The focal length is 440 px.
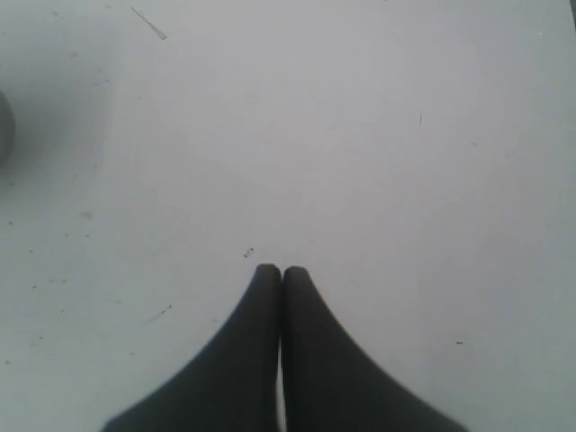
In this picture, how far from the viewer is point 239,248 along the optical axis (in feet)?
0.99

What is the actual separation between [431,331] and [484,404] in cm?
5.1

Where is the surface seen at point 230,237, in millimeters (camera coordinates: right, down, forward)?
(-39, 26, 304)

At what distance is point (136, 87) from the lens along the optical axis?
34.4cm

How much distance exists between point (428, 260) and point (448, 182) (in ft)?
0.21

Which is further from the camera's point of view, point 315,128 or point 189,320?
point 315,128

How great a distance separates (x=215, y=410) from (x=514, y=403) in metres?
0.28

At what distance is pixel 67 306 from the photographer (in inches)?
10.95

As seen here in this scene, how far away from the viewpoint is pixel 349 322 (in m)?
0.29

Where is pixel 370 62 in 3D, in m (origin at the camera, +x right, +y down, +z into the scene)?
(0.069, -0.113, 0.370)

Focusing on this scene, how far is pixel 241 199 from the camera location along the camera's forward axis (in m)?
0.32

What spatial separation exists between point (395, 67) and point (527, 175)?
0.13 metres

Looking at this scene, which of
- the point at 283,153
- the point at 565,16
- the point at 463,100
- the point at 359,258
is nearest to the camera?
the point at 359,258

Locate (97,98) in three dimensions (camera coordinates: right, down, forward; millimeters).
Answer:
(-143, -76, 337)

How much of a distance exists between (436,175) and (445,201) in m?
0.02

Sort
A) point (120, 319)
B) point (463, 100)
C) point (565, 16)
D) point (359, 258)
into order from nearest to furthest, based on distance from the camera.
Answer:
point (120, 319)
point (359, 258)
point (463, 100)
point (565, 16)

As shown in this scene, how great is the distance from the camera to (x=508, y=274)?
309mm

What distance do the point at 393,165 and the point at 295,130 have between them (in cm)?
7.9

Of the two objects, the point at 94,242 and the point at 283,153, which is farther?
the point at 283,153

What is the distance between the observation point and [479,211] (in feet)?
1.07

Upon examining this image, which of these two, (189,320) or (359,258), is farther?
(359,258)

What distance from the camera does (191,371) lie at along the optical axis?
71mm

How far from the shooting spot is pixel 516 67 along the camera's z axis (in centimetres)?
38.0
